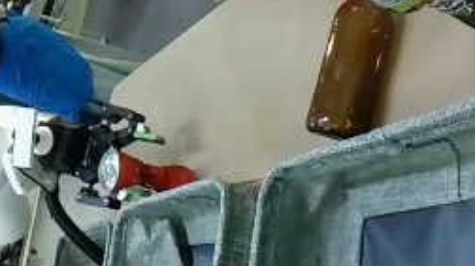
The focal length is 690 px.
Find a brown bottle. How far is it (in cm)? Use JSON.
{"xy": [357, 55], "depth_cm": 55.9}
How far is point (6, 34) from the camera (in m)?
2.358
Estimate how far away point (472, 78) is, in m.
0.473
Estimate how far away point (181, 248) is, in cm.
80.6
